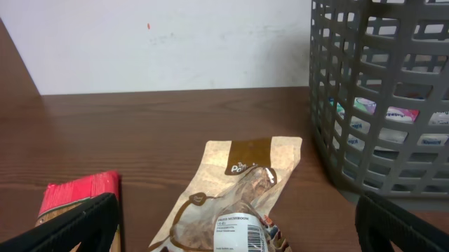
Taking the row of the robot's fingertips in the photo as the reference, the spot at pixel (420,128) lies above it.
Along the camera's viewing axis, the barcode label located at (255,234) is 20.6 cm out.
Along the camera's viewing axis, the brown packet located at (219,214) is 24.1 cm out.
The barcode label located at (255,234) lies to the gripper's right.
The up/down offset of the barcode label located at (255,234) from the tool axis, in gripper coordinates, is 10.7 cm down.
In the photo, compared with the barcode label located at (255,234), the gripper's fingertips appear higher.
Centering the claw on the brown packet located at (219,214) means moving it 0.7 cm to the left and 11.8 cm down.
